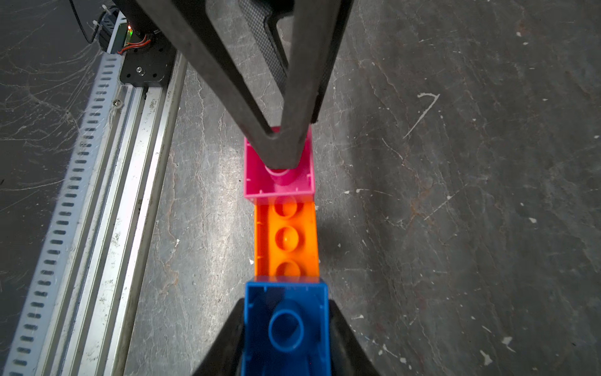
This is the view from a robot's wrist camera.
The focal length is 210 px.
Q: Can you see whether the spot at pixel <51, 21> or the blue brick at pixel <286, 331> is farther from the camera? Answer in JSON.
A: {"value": "spot at pixel <51, 21>"}
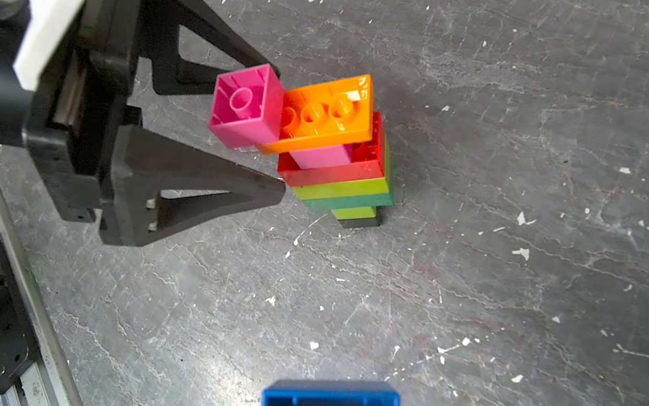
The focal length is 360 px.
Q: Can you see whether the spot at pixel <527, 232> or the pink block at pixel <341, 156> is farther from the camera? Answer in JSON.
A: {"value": "spot at pixel <527, 232>"}
